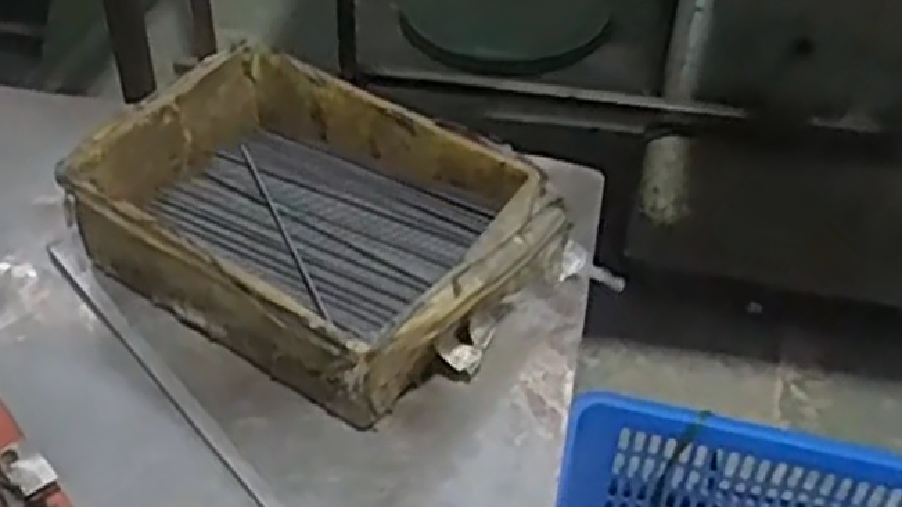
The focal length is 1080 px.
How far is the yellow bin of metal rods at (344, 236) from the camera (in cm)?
65.2
